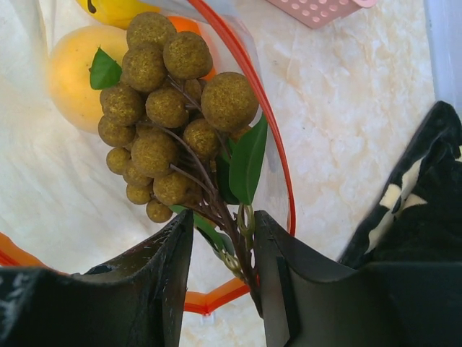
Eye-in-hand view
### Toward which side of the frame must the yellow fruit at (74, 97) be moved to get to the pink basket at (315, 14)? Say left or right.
right

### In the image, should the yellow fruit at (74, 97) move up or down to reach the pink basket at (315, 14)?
up

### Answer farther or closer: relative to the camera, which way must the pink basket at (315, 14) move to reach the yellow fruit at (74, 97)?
closer

